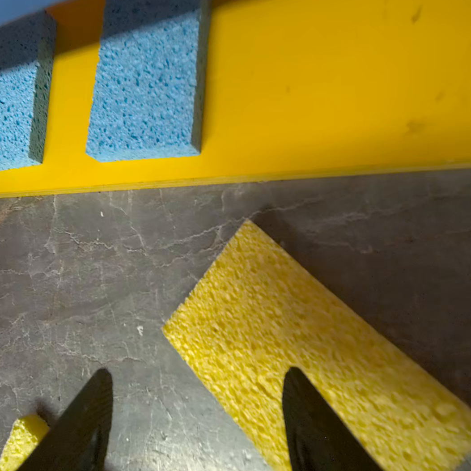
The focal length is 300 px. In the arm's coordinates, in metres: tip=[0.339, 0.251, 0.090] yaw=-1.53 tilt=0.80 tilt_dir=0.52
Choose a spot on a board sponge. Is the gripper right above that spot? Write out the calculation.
Board sponge: at (258, 320)
Where the gripper would land: (240, 351)
Error right in the picture ~ 0.010 m
Error up in the picture ~ 0.014 m
Picture right, in the arm's axes = (cos(yaw), sin(yaw)) = (cos(-1.53), sin(-1.53)) = (0.041, -0.999)
Picture up, in the arm's axes = (-sin(yaw), cos(yaw)) = (0.999, 0.041)
Move = error right * picture right + error up * picture up = 0.010 * (0.041, -0.999) + 0.014 * (0.999, 0.041) = (0.014, -0.009) m
Goal = tip + move = (0.339, 0.251) + (0.014, -0.009) = (0.353, 0.242) m
Length of the move = sqrt(0.014**2 + (-0.009)**2) = 0.017 m
Lined up (within 0.02 m)? 0.017 < 0.02, so yes
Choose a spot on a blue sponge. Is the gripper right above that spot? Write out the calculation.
Blue sponge: at (148, 89)
Where the gripper would land: (240, 351)
Error right in the picture ~ -0.047 m
Error up in the picture ~ 0.139 m
Picture right, in the arm's axes = (cos(yaw), sin(yaw)) = (cos(-1.53), sin(-1.53)) = (0.041, -0.999)
Picture up, in the arm's axes = (-sin(yaw), cos(yaw)) = (0.999, 0.041)
Move = error right * picture right + error up * picture up = -0.047 * (0.041, -0.999) + 0.139 * (0.999, 0.041) = (0.137, 0.053) m
Goal = tip + move = (0.339, 0.251) + (0.137, 0.053) = (0.476, 0.304) m
Length of the move = sqrt(0.137**2 + 0.053**2) = 0.147 m
Lined up (within 0.02 m)? 0.147 >= 0.02, so no
